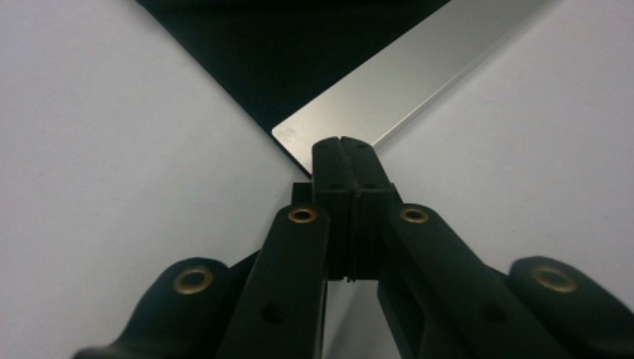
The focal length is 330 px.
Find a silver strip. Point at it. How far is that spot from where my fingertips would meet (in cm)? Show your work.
Where the fingertips would meet: pixel (331, 165), depth ≈ 10.8 cm
Silver strip: pixel (404, 77), depth ≈ 13.3 cm
Forward = object depth − fingertip depth = 13.3 − 10.8 = 2.5 cm
Right of the fingertips ≈ 3.1 cm
Down from the fingertips ≈ -3.7 cm
Total distance = √(forward² + right² + down²) = √(2.5² + 3.1² + (-3.7)²) = 5.4 cm
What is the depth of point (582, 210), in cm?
10.8
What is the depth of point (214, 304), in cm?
5.5
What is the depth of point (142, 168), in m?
0.117
